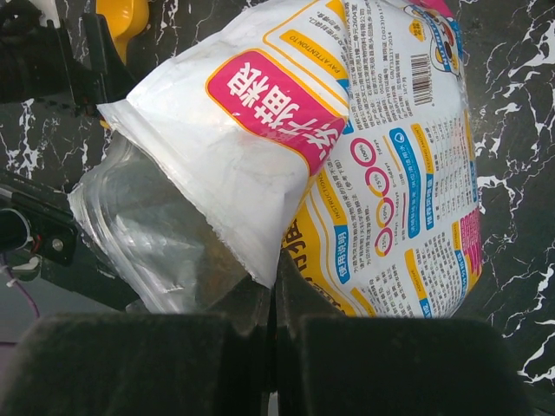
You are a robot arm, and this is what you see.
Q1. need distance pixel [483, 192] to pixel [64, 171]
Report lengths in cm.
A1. 55.8 centimeters.

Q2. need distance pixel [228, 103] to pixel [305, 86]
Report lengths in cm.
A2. 3.0 centimeters.

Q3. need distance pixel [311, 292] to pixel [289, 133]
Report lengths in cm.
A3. 5.6 centimeters.

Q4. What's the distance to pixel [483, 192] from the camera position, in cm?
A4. 37.2 centimeters.

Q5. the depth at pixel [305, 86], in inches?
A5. 4.9 inches.

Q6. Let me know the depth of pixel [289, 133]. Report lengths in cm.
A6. 12.0 centimeters.

